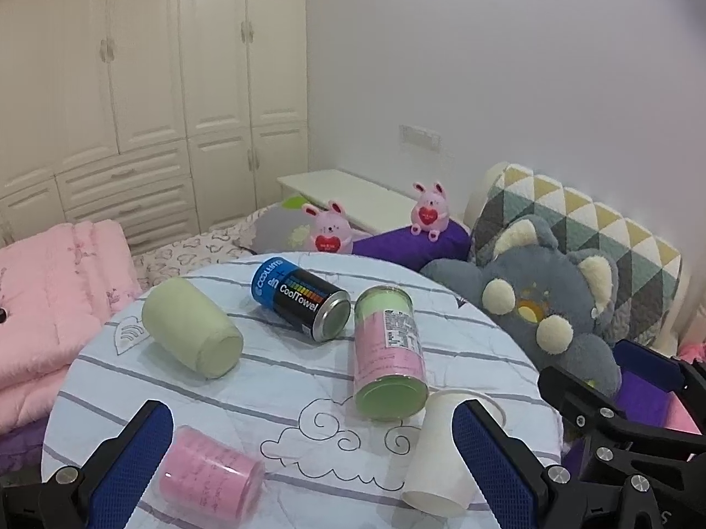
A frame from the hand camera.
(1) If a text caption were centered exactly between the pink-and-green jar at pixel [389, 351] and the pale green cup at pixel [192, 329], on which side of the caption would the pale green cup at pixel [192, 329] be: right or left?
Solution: left
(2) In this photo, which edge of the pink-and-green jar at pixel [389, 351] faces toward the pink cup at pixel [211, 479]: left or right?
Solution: left
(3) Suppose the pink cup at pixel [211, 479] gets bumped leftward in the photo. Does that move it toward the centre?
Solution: no
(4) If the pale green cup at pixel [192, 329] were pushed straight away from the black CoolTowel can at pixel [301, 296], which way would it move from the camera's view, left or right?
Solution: left
